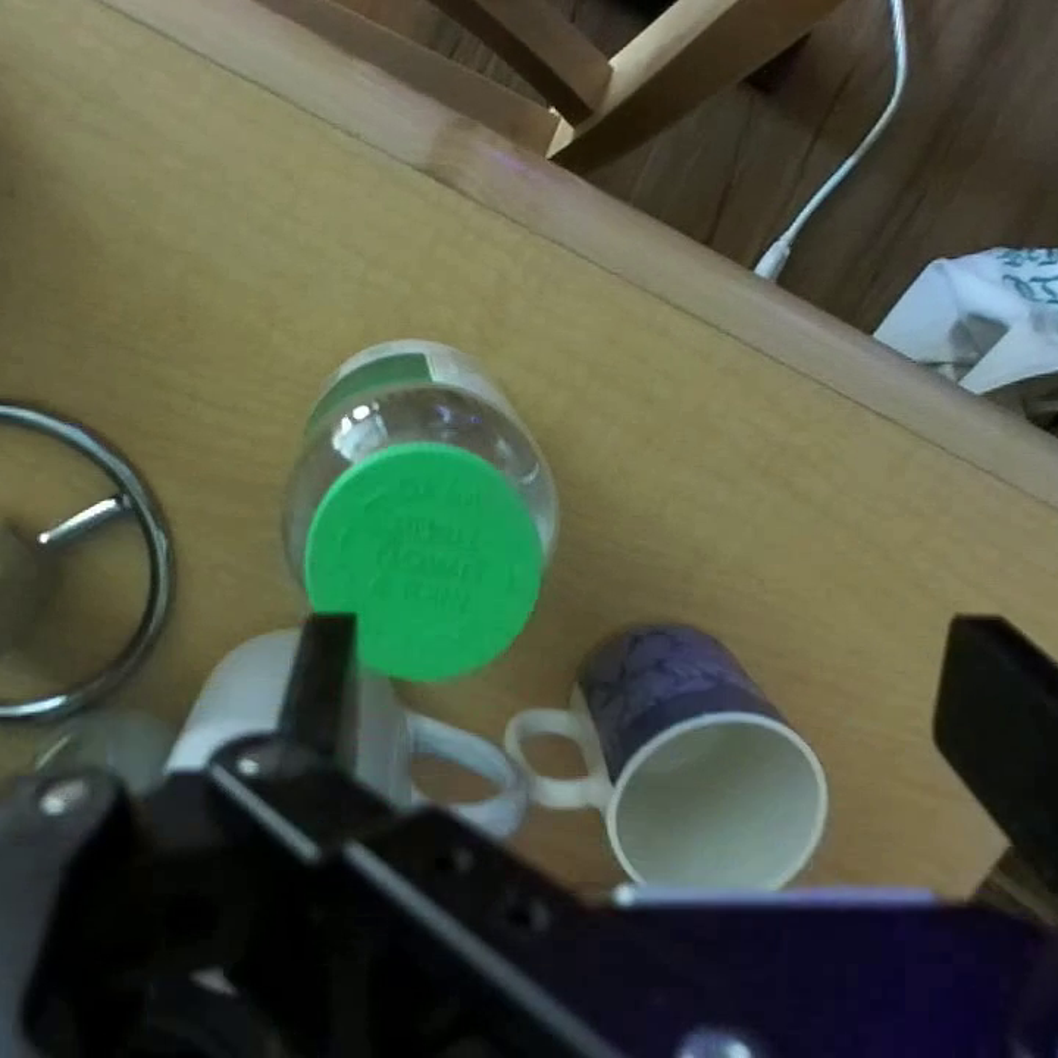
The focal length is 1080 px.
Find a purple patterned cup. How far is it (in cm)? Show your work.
Position in the image: (711, 803)
Edges: (608, 835), (768, 700)
Size in pixels = √((768 - 608)² + (835 - 700)²) = 209 px
Actual size ≈ 7.2 cm
Depth = focal length · actual size / size in pixels = 1080 · 7.2 / 209 = 37.2 cm
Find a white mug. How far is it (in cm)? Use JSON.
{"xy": [241, 695], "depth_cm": 37.3}
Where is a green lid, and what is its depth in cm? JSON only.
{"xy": [425, 560], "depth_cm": 25.2}
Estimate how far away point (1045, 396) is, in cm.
107.4
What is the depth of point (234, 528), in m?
0.425
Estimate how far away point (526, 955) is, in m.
0.080
